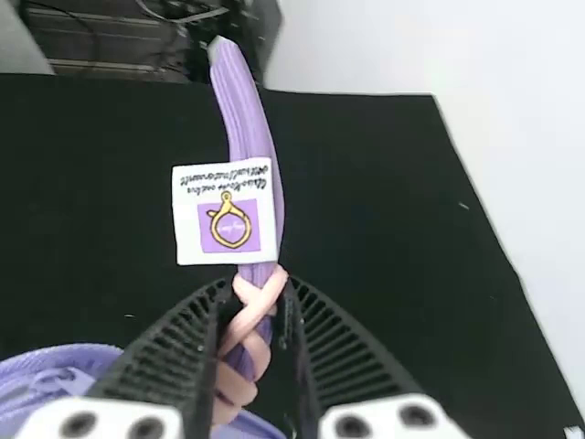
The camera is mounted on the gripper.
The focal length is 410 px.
**Question:** the depth at the white tag seen at <225, 211>?
(A) 221 millimeters (B) 726 millimeters (C) 122 millimeters (D) 400 millimeters
**Answer:** (C)

**Question:** Which one's further back, the surface at <163, 185> or the surface at <412, 105>?
(A) the surface at <163, 185> (B) the surface at <412, 105>
**Answer:** (B)

**Question:** Tell me the distance from the viewpoint to the surface at <69, 235>.
(A) 383 millimeters (B) 90 millimeters (C) 44 millimeters (D) 185 millimeters
**Answer:** (A)

**Question:** Find the distance between the surface at <163, 185> and the surface at <69, 235>.
(A) 45 millimeters (B) 216 millimeters (C) 98 millimeters (D) 20 millimeters
**Answer:** (C)

**Question:** depth from camera for the surface at <196, 244>
(A) 198 millimeters (B) 123 millimeters (C) 76 millimeters
**Answer:** (B)

**Question:** the depth at the surface at <416, 89>?
(A) 93 millimeters (B) 602 millimeters (C) 174 millimeters (D) 323 millimeters
**Answer:** (B)

